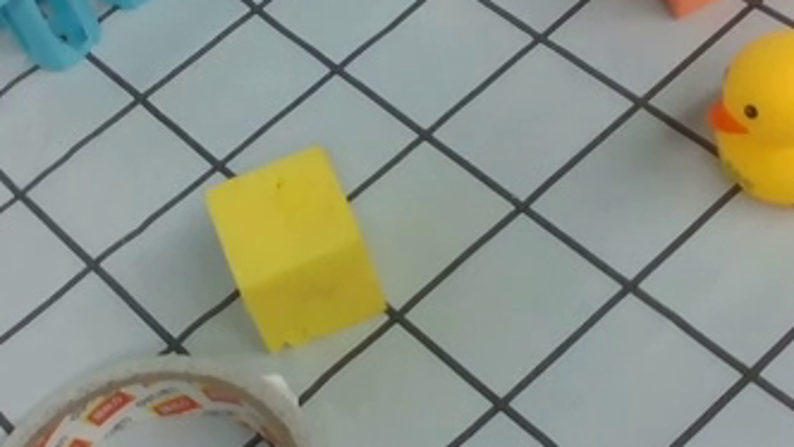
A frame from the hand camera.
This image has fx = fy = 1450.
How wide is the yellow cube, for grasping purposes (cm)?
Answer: 3.4 cm.
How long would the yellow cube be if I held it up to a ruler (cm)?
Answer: 4.8 cm.
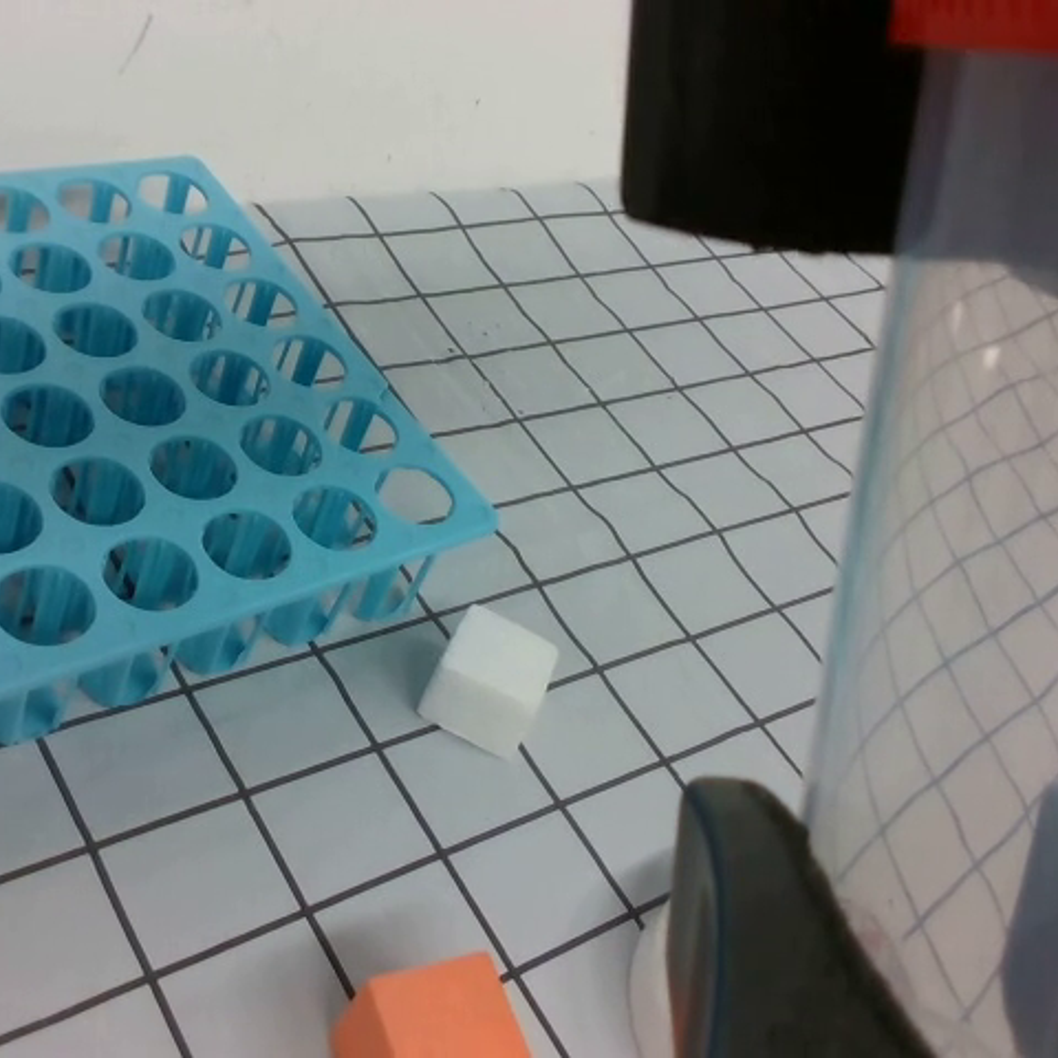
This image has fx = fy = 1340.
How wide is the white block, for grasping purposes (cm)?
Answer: 3.5 cm.
